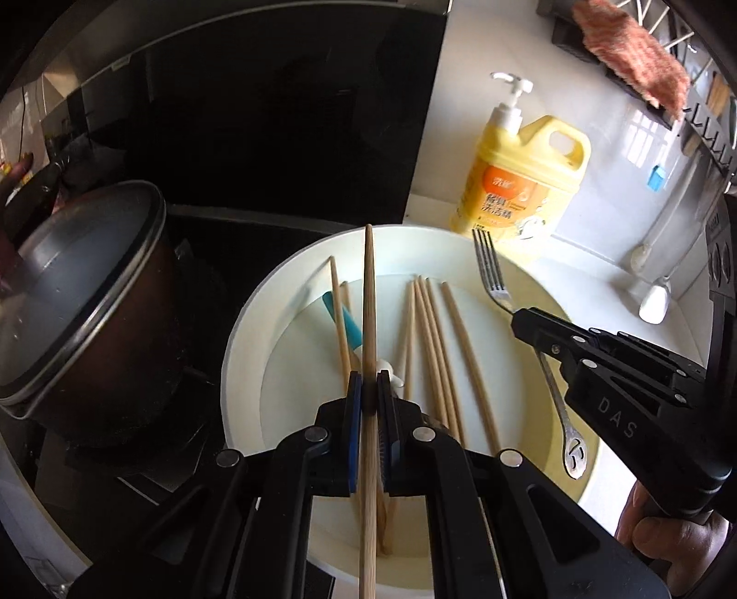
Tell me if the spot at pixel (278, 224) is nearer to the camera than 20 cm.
no
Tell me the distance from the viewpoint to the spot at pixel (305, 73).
21.0 cm
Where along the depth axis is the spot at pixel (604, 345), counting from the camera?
11.4 cm
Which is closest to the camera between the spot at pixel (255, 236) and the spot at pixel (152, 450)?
the spot at pixel (152, 450)
